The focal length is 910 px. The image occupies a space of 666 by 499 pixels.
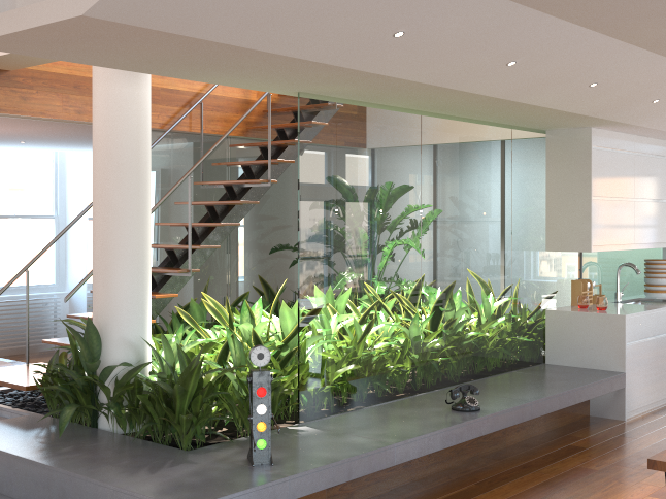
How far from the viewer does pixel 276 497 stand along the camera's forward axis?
4.12m

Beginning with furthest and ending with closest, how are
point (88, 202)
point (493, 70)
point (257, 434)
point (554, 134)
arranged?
point (88, 202) → point (554, 134) → point (493, 70) → point (257, 434)

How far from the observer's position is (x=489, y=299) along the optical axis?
6.78 m

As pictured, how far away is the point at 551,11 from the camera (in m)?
4.31

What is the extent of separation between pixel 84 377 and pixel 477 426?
2.26m

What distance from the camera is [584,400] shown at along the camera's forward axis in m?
6.46

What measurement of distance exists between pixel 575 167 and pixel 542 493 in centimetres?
298

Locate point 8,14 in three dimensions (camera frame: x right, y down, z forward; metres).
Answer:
(-1.27, -0.92, 3.58)

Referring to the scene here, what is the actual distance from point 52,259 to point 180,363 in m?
6.62

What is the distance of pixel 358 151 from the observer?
5586 millimetres

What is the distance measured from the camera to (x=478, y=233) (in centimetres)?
665

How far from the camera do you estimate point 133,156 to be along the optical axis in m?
5.13

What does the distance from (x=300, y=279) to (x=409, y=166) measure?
4.14 feet

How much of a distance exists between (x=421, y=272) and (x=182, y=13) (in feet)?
10.2

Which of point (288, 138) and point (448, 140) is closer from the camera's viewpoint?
point (448, 140)

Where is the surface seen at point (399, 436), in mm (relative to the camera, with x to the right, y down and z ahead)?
(358, 1006, 4941)

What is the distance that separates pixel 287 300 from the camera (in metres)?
8.67

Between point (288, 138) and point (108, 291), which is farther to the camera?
point (288, 138)

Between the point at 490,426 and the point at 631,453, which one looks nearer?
the point at 490,426

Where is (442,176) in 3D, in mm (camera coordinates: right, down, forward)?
(758, -502, 6287)

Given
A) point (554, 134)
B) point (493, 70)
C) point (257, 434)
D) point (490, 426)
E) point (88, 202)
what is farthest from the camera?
point (88, 202)

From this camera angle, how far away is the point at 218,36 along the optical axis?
12.1ft

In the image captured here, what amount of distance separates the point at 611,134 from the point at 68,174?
6.52 metres
